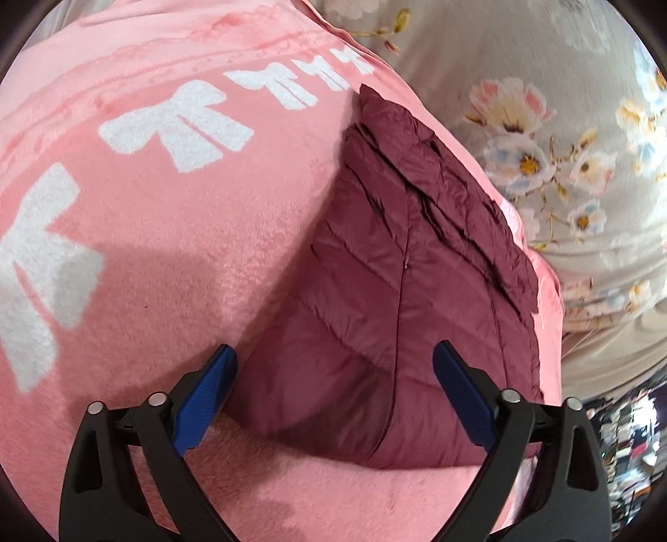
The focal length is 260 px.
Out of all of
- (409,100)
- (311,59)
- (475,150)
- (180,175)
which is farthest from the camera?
(475,150)

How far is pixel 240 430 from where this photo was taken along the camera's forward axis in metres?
0.097

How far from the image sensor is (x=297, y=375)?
11.3 cm

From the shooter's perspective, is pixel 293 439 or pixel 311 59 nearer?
pixel 293 439

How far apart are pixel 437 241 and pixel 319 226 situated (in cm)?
13.9

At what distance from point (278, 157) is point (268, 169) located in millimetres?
19

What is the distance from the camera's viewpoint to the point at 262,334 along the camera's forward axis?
0.123 m

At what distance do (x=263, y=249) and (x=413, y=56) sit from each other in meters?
0.570

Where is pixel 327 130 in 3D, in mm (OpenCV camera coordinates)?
(-6, -152, 251)

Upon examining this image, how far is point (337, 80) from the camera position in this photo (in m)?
0.339

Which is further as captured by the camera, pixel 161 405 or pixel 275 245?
pixel 275 245

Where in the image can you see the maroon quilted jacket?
(375, 284)

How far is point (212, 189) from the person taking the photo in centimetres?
13.9

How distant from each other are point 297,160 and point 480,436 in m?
0.215

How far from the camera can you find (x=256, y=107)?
0.643 feet

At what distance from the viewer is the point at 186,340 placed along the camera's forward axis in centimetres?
10.1

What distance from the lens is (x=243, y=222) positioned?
0.144 metres

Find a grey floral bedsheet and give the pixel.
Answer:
(542, 138)

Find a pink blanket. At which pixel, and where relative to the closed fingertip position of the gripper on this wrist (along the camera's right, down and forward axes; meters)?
(175, 259), offset (-0.079, -0.040, -0.019)

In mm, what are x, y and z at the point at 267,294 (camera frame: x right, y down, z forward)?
(-36, 13, 136)
